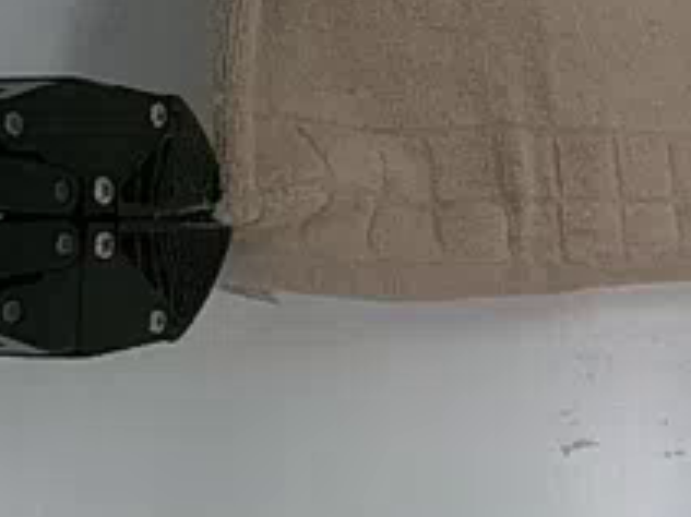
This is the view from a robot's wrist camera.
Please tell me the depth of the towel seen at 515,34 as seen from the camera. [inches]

It's roughly 11.4 in from the lens.

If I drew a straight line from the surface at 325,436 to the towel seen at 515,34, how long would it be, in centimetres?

approx 17.8 cm

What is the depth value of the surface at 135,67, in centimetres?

Estimated at 24.9 cm.

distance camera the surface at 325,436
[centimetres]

The depth is 25.0 cm.

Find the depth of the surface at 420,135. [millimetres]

The depth is 276 mm.

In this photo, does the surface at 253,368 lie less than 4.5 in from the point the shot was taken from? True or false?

False

